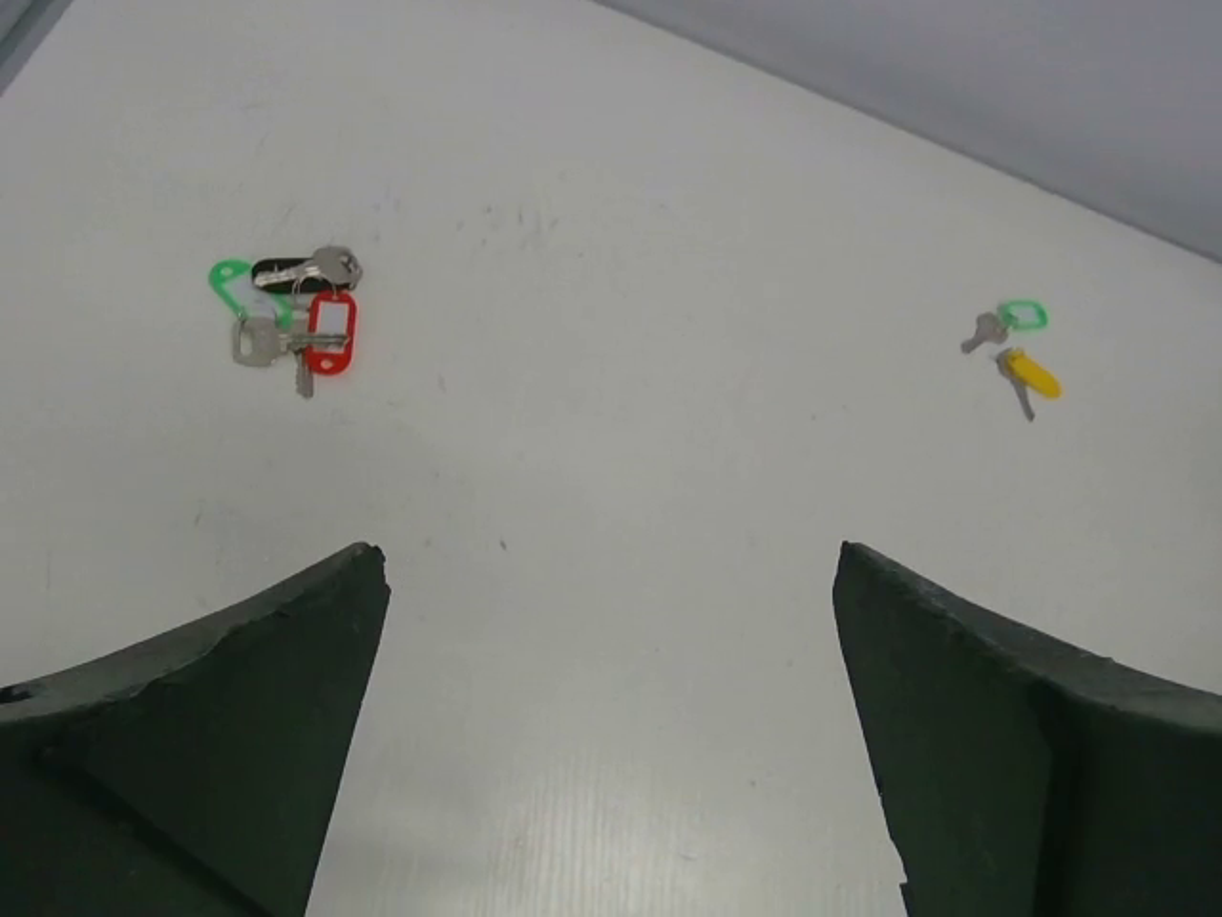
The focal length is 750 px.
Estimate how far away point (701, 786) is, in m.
0.343
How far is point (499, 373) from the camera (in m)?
0.396
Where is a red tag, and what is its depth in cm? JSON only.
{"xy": [333, 310], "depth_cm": 37.6}
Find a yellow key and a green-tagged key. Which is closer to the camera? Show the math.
Yellow key: at (1024, 367), depth: about 53.3 cm
Green-tagged key: at (231, 281), depth: about 36.7 cm
Compare the depths: 36.7 < 53.3
Closer: green-tagged key
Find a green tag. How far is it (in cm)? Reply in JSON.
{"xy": [1020, 314], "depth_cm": 56.1}
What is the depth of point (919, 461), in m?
0.468
